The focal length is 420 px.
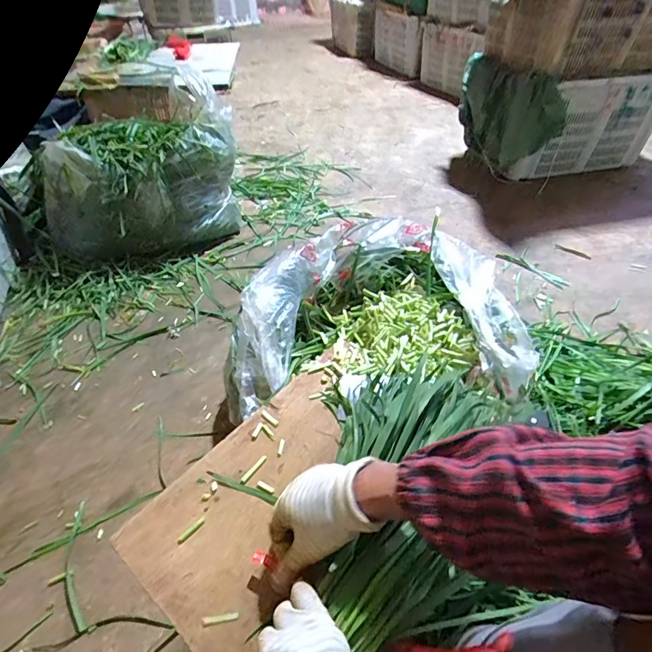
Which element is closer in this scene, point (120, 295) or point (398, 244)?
point (398, 244)

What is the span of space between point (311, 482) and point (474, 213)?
137.4 centimetres

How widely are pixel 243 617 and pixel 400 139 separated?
6.729ft

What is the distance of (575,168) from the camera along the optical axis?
178.0 centimetres

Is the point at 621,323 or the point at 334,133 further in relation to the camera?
the point at 334,133

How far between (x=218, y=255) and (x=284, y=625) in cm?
111.9

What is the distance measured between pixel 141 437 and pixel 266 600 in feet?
1.80

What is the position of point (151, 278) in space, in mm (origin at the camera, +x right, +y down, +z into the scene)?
(-513, -138, 1227)

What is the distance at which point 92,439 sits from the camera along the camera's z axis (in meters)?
0.86

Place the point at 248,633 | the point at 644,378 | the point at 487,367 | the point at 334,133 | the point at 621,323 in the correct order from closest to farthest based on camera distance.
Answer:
the point at 248,633 → the point at 487,367 → the point at 644,378 → the point at 621,323 → the point at 334,133

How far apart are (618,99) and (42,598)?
7.087ft

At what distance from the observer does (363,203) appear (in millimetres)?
1577

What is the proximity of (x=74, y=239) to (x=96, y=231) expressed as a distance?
95mm

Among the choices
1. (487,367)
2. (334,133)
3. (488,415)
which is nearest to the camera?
(488,415)

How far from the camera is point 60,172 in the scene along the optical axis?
115.6cm

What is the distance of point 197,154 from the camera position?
1200 millimetres

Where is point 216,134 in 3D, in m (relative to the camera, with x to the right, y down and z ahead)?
(-0.326, -0.568, 1.240)

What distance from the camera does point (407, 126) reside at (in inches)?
84.24

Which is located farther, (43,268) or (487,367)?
(43,268)

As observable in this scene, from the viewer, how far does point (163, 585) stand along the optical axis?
1.404 feet

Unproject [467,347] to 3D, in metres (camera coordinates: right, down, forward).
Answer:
(0.223, 0.034, 0.657)

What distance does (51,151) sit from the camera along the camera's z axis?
3.716ft

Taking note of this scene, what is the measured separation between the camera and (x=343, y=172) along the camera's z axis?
5.748 ft
